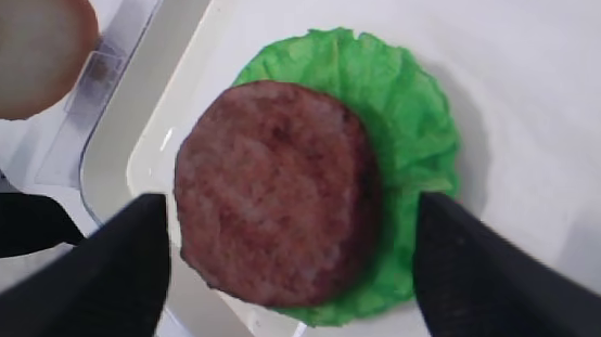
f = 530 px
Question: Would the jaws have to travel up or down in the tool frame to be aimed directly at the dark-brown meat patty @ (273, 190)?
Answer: You'd move down.

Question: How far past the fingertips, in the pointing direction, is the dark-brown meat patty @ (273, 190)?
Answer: The dark-brown meat patty @ (273, 190): 56 millimeters.

